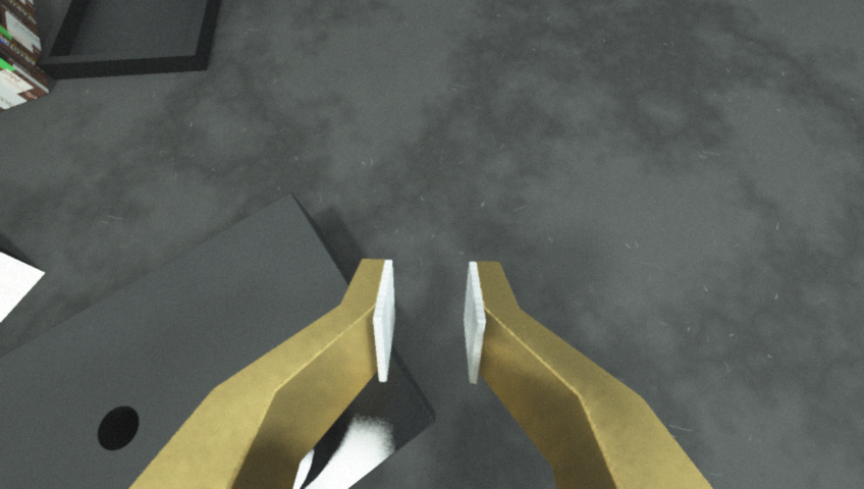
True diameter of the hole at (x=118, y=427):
1.5 cm
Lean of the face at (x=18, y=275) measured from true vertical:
64°
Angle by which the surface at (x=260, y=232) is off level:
0°
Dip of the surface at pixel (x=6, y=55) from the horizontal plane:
90°
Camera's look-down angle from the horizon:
69°
